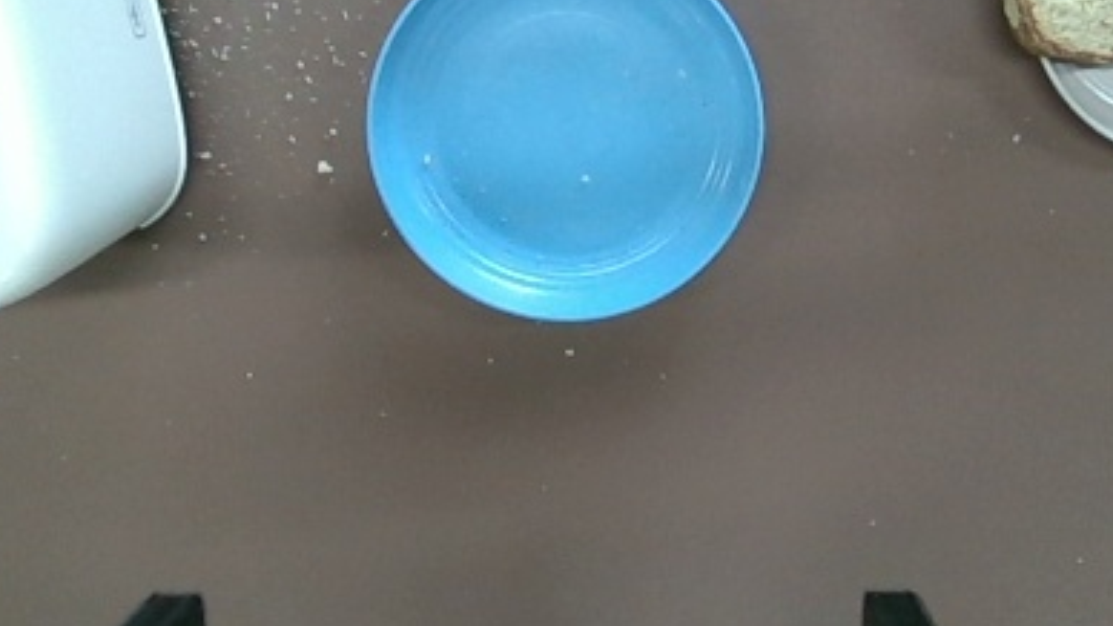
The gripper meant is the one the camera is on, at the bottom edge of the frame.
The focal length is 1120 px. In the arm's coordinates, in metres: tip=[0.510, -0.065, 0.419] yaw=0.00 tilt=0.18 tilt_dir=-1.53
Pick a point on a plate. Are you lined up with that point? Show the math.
Plate: at (563, 84)
Where the gripper would land: (580, 96)
Gap right in the image ≈ -0.009 m
Gap up in the image ≈ 0.006 m
Image right, in the arm's axes = (cos(yaw), sin(yaw)) = (cos(0.00), sin(0.00)) = (1.000, 0.000)
Image up, in the arm's axes = (-sin(yaw), cos(yaw)) = (0.000, 1.000)
Move = gap right · image right + gap up · image up = -0.009 · (1.000, 0.000) + 0.006 · (0.000, 1.000) = (-0.009, 0.006) m
New position = tip + move = (0.510, -0.065) + (-0.009, 0.006) = (0.501, -0.059) m
Length of the move = √((-0.009)² + 0.006²) = 0.011 m
Lined up (within 0.02 m)? 0.011 < 0.02, so yes
